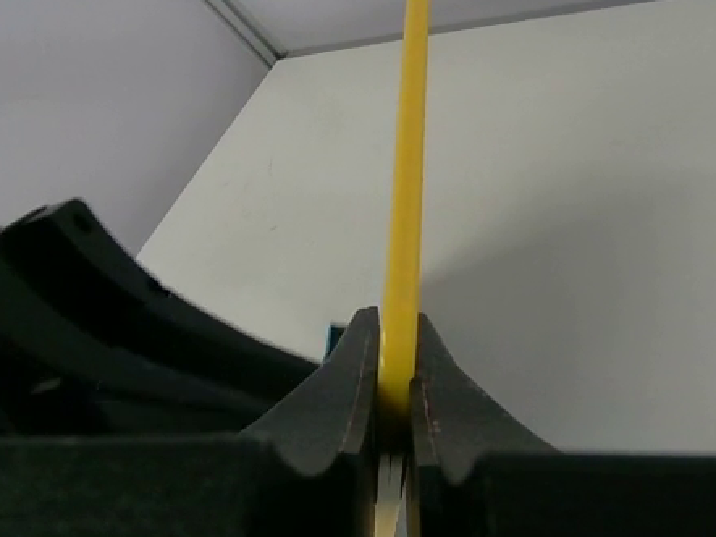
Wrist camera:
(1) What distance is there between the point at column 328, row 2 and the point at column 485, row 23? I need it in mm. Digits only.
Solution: 218
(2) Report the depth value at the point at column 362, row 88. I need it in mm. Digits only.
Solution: 680
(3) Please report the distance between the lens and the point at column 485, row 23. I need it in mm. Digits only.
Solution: 619
